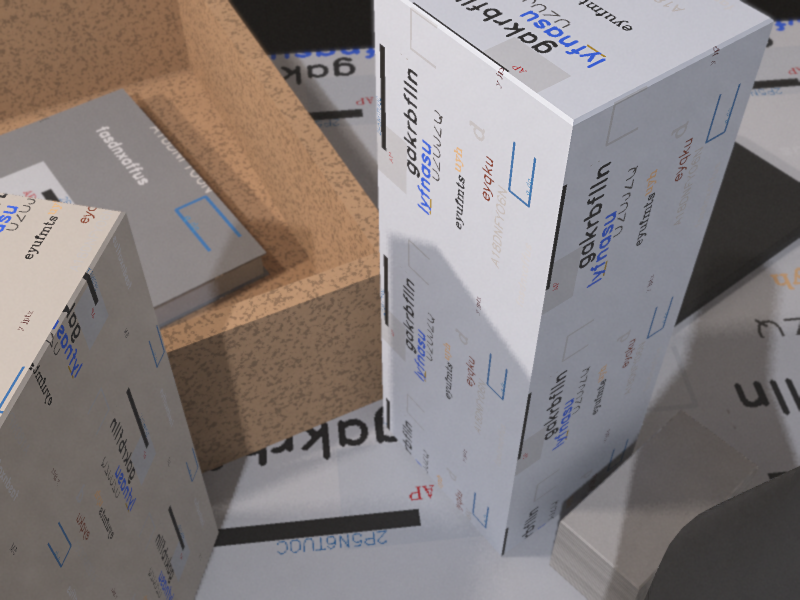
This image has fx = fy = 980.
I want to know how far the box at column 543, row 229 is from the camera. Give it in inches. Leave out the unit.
9
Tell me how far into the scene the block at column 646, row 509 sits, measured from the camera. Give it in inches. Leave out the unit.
13
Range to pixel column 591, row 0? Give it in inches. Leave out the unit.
9
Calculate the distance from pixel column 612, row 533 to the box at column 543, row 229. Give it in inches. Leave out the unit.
5
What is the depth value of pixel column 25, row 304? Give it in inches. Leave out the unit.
9
